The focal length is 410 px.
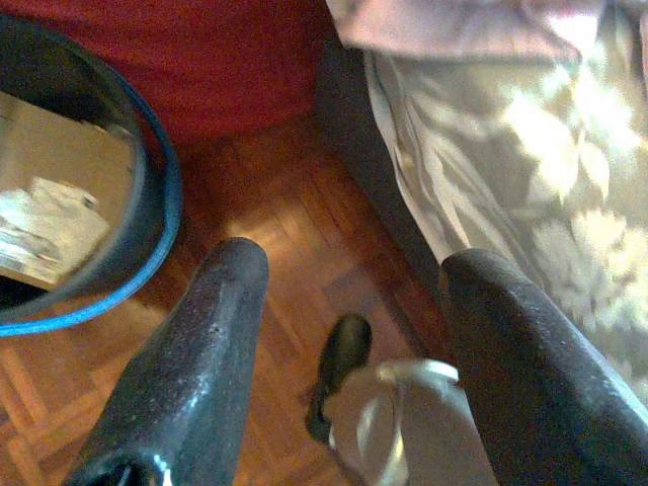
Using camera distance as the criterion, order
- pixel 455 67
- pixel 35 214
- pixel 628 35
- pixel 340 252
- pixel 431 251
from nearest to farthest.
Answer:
pixel 628 35 < pixel 455 67 < pixel 35 214 < pixel 431 251 < pixel 340 252

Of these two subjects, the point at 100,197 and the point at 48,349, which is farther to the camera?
the point at 48,349

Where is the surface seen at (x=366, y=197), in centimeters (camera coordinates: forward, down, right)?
(68.5, -7.3, 6.6)

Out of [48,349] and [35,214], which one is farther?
[48,349]

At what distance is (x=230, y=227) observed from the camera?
2.135 ft

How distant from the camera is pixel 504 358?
7.2 cm

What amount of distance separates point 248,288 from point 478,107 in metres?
0.319

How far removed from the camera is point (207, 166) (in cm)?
65.8

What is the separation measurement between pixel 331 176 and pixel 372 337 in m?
0.272

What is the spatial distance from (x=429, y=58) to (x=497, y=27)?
0.068 meters

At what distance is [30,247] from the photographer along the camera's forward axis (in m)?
0.438

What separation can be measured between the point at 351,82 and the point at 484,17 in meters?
0.245

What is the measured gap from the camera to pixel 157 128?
0.470m

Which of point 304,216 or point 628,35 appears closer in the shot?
point 628,35

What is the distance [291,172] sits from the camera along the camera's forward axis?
26.55 inches

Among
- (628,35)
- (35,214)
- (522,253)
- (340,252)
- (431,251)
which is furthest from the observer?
(340,252)

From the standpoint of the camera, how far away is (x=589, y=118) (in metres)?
0.292

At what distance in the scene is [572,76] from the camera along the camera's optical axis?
291 mm

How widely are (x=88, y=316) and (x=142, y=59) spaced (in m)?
0.276

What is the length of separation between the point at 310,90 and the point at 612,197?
46.4 cm

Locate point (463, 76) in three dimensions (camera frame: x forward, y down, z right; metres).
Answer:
(0.336, -0.137, 0.113)

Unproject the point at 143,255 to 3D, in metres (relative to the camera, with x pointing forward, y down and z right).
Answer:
(0.436, 0.015, -0.197)

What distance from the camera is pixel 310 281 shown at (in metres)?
0.655
